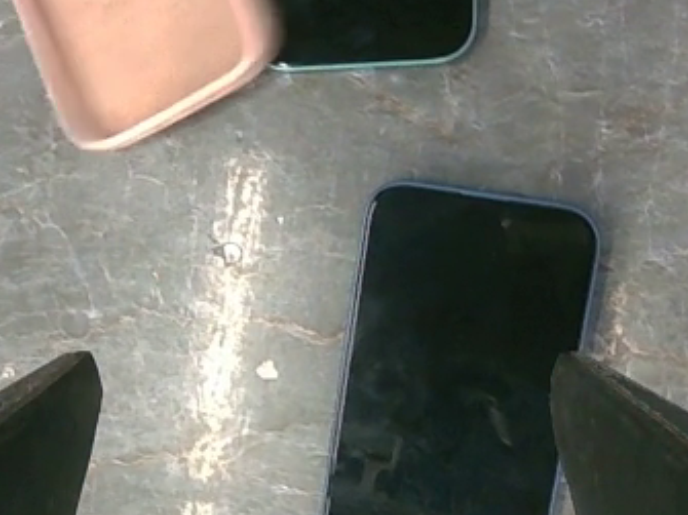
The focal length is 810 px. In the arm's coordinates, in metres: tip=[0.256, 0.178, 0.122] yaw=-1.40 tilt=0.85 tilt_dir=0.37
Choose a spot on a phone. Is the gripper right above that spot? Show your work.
Phone: pixel (475, 280)
Where the gripper would land: (401, 315)
Error right in the image ≈ 0.023 m
Error up in the image ≈ 0.010 m
Image right, in the arm's axes = (cos(yaw), sin(yaw)) = (cos(-1.40), sin(-1.40)) = (0.170, -0.985)
Image up, in the arm's axes = (-sin(yaw), cos(yaw)) = (0.985, 0.170)
Move = error right × image right + error up × image up = 0.023 × (0.170, -0.985) + 0.010 × (0.985, 0.170) = (0.014, -0.021) m
Target = tip + move = (0.256, 0.178) + (0.014, -0.021) = (0.270, 0.157) m
Distance to move = √(0.014² + (-0.021)²) = 0.025 m
Lined up (within 0.02 m)? 0.025 ≥ 0.02, so no
